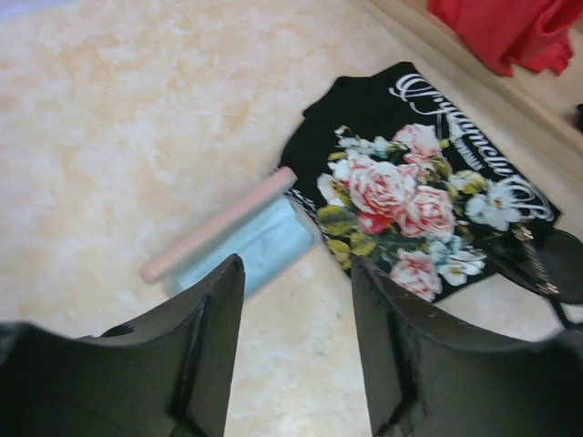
How far is the spot at pixel <347, 30> from me, looking through this camera in centimeters?
Approx. 49 centimetres.
How far from the camera would you say the spot at pixel <173, 120> is in centimeters?
Approx. 42 centimetres.
which is deeper the spot at pixel <543, 333> or the spot at pixel <90, 44>
The spot at pixel <90, 44>.
Estimate the distance between the camera and the spot at pixel <567, 201>. In centimeters, please.
Approx. 43 centimetres.
